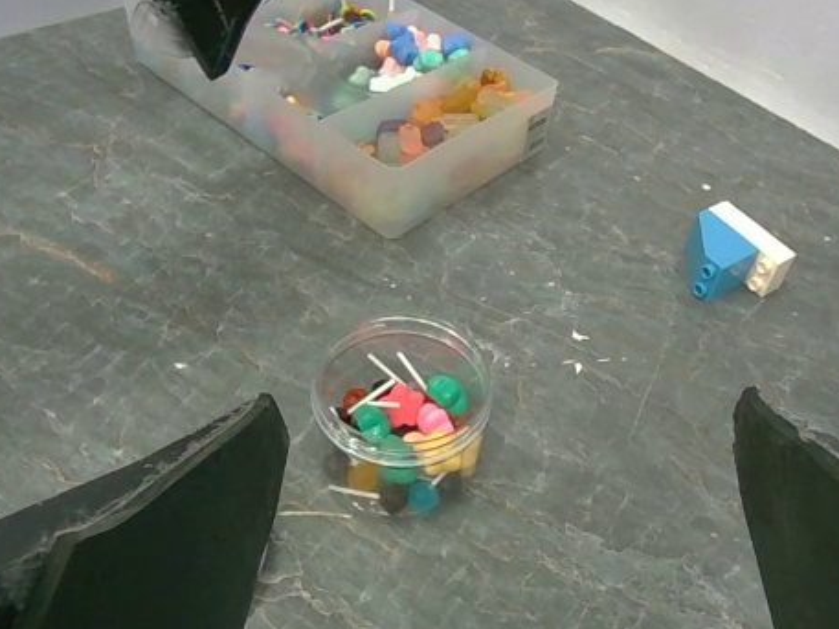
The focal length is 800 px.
**Question:** Which way is the small jar from the gripper, left or right? Answer in a sentence.
**Answer:** The small jar lies to the gripper's left.

**Question:** Tell me whether the jaws would still fall short of the small jar once pushed 15 centimeters along their axis.
**Answer:** yes

